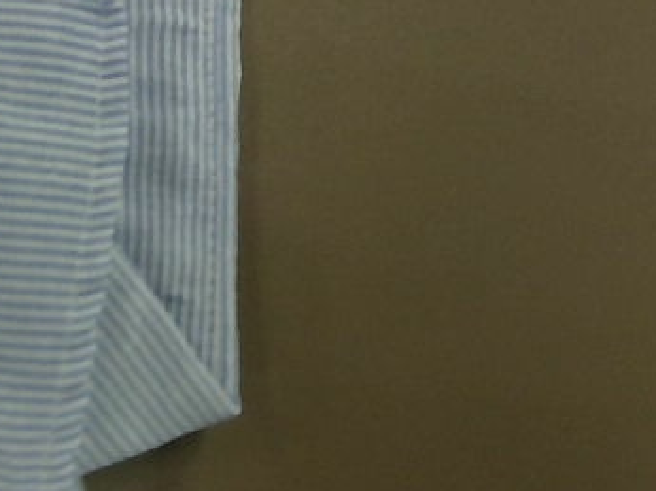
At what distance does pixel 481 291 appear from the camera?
226mm

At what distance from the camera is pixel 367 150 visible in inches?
8.28

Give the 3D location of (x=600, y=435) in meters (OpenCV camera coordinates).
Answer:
(0.071, 0.049, 0.243)

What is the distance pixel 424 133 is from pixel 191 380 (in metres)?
0.084

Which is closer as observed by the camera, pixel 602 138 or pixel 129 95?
pixel 129 95

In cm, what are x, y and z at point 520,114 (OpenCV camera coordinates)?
(4.9, -3.4, 22.8)

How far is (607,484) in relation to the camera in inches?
9.61

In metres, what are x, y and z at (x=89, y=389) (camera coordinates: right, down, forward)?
(-0.048, 0.029, 0.174)

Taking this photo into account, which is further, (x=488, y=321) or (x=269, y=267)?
(x=488, y=321)

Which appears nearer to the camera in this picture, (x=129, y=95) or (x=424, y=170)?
(x=129, y=95)

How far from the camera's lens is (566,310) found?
23.7 centimetres

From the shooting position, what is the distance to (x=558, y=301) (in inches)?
9.28

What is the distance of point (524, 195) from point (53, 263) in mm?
121

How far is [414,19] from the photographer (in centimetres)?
21.4

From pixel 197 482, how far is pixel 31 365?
0.050 metres

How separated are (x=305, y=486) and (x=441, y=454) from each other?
0.036 m

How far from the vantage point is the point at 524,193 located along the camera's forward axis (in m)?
0.230

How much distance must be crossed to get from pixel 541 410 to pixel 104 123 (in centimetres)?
13.3

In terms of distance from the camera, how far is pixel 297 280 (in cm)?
20.5

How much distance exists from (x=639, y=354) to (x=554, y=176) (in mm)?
55

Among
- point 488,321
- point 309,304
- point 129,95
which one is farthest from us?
point 488,321

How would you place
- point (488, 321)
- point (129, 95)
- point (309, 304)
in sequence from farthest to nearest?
point (488, 321) > point (309, 304) > point (129, 95)

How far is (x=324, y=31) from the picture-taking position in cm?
20.4
